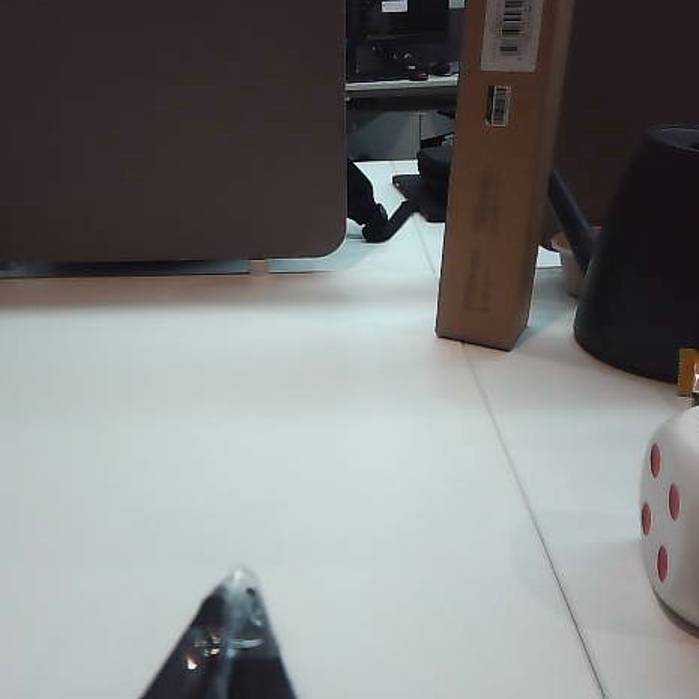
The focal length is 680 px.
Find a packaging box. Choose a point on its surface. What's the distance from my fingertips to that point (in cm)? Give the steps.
Where the fingertips would meet: at (233, 602), depth ~ 9.6 cm
Packaging box: at (517, 26), depth ~ 49.4 cm
Forward = object depth - fingertip depth = 49.4 - 9.6 = 39.8 cm
Right of the fingertips ~ 16.7 cm
Down from the fingertips ~ -26.0 cm
Straight-line distance = sqrt(forward**2 + right**2 + down**2) = sqrt(39.8**2 + 16.7**2 + (-26.0)**2) = 50.4 cm
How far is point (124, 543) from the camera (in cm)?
37.5
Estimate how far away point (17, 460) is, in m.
0.45
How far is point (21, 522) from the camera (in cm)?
39.5
